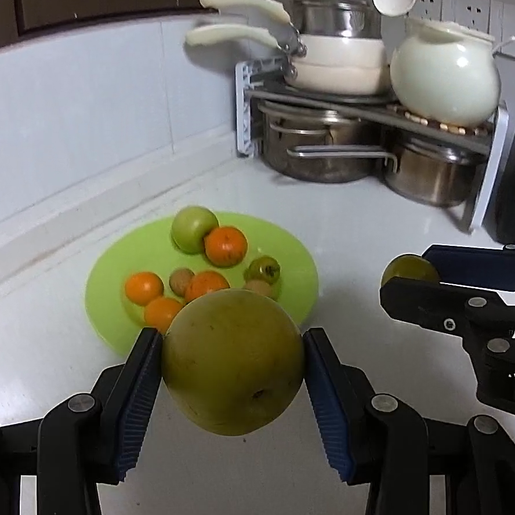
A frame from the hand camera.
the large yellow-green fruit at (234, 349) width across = 1.8 inches
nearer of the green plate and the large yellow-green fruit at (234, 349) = The large yellow-green fruit
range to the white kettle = 13.0 inches
